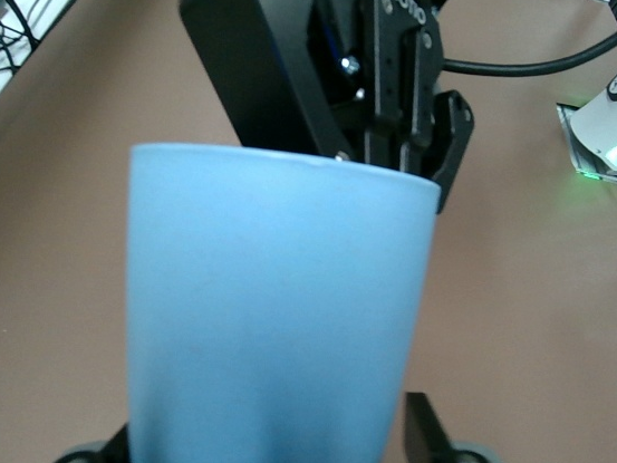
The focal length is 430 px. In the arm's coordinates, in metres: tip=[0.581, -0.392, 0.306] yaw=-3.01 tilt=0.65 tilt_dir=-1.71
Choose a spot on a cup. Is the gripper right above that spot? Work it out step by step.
Cup: at (277, 263)
Spot straight below the gripper: (292, 403)
Gap right in the picture ≈ -0.015 m
Gap up in the picture ≈ 0.014 m
Picture right, in the arm's axes = (cos(yaw), sin(yaw)) = (cos(-3.01), sin(-3.01)) = (-0.991, -0.131)
Picture up, in the arm's axes = (-sin(yaw), cos(yaw)) = (0.131, -0.991)
Move = gap right × picture right + gap up × picture up = -0.015 × (-0.991, -0.131) + 0.014 × (0.131, -0.991) = (0.017, -0.012) m
Goal = tip + move = (0.581, -0.392) + (0.017, -0.012) = (0.598, -0.404) m
Distance to move = √(0.017² + (-0.012)²) = 0.021 m
Lined up (within 0.02 m)? 0.021 ≥ 0.02, so no
